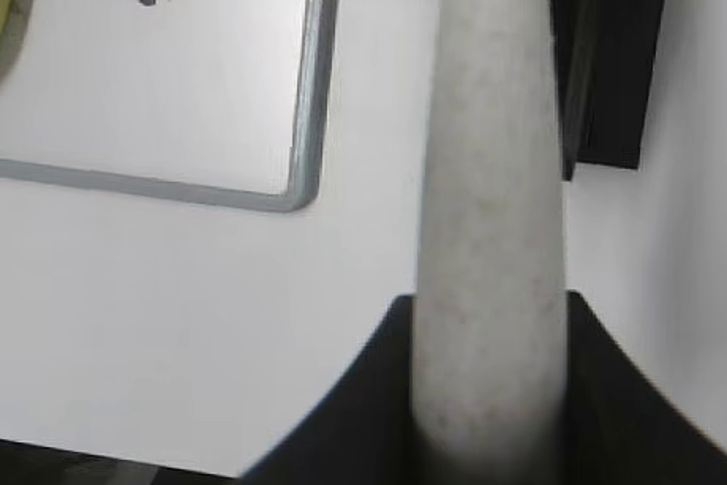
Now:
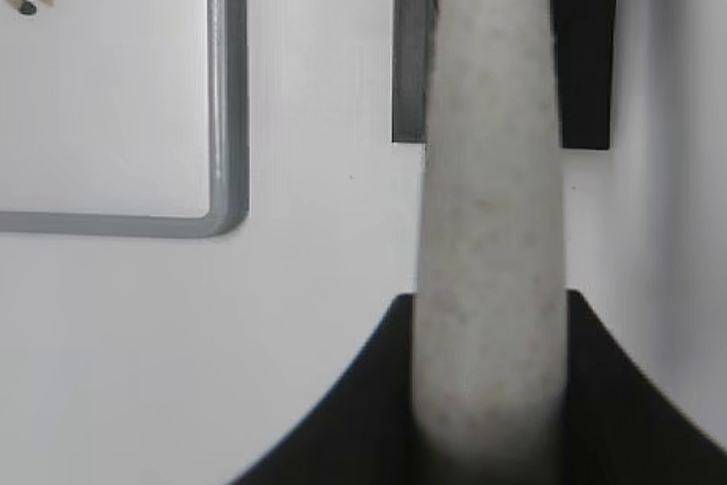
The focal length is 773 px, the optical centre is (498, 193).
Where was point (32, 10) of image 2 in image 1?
[151, 1]
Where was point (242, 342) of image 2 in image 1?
[302, 306]
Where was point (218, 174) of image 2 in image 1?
[298, 158]
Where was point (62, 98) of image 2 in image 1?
[170, 80]
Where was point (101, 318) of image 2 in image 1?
[181, 274]
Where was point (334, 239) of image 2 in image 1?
[391, 223]
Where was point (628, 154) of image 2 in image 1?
[654, 172]
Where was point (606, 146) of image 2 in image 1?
[636, 164]
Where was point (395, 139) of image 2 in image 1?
hidden
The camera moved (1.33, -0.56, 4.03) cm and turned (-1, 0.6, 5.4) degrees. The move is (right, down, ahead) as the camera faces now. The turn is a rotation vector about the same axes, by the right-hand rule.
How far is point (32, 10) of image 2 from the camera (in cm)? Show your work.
Same point in image 1: (151, 1)
Lens distortion: small
Without the rotation = (151, 1) rotated by (1, -0.6, -5.4) degrees = (122, 20)
Parallax in x = 122 − 32 = 90 px
Pixels from centre = 122 − 498 = -376 px
Depth = (focal length × move right − pixels from centre × move ahead) / parallax = (773 × 1.33 − (-376) × 4.03) / 90 = (1028.09 − (-1515.28)) / 90 = 2543.37 / 90 = 28.3 cm
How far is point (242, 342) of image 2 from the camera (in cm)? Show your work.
Same point in image 1: (302, 306)
Lens distortion: small
Without the rotation = (302, 306) rotated by (1, -0.6, -5.4) degrees = (305, 311)
Parallax in x = 305 − 242 = 63 px
Pixels from centre = 305 − 498 = -193 px
Depth = (focal length × move right − pixels from centre × move ahead) / parallax = (773 × 1.33 − (-193) × 4.03) / 63 = (1028.09 − (-777.79)) / 63 = 1805.88 / 63 = 28.7 cm
